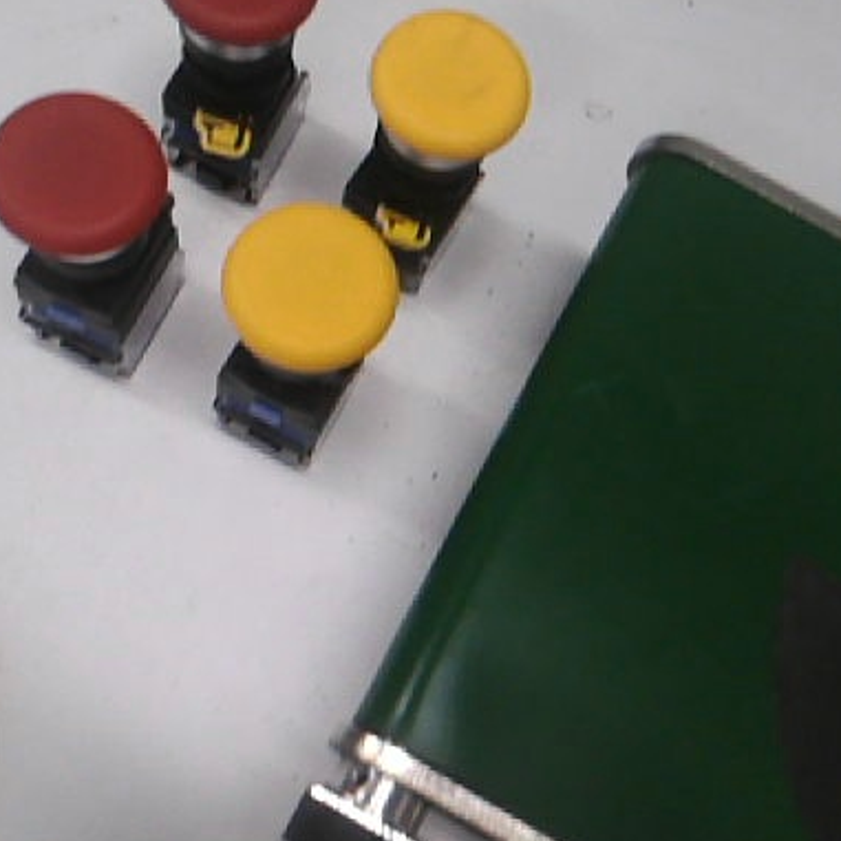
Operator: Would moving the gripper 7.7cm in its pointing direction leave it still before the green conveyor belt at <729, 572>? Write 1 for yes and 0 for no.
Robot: 1
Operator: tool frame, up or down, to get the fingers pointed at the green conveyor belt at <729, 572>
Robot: Move down.
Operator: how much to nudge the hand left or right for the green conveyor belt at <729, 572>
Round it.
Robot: About 8cm right.
